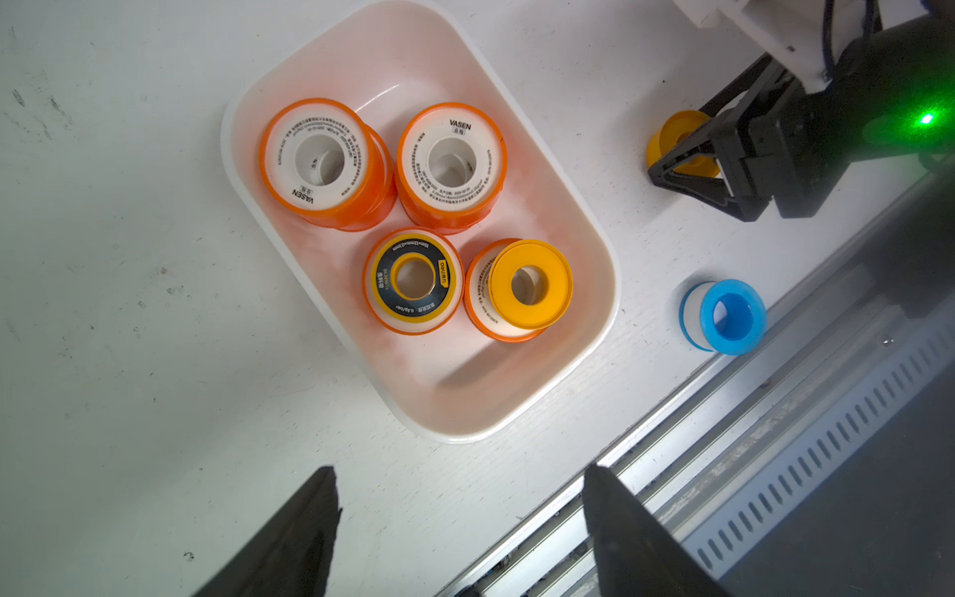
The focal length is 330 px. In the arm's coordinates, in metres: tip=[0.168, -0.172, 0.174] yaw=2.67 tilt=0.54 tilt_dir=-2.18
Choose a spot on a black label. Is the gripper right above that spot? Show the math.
Black label: at (414, 279)
Spot straight below the gripper: (456, 380)
Gap right in the picture ≈ -0.030 m
Gap up in the picture ≈ 0.069 m
Picture right, in the arm's axes = (cos(yaw), sin(yaw)) = (cos(2.67), sin(2.67)) = (-0.891, 0.454)
Picture up, in the arm's axes = (-sin(yaw), cos(yaw)) = (-0.454, -0.891)
Move = gap right * picture right + gap up * picture up = -0.030 * (-0.891, 0.454) + 0.069 * (-0.454, -0.891) = (-0.005, -0.075) m
New position = tip + move = (0.168, -0.172) + (-0.005, -0.075) = (0.163, -0.247) m
Length of the move = sqrt((-0.005)^2 + (-0.075)^2) = 0.075 m
Lined up (within 0.02 m)? 0.075 >= 0.02, so no
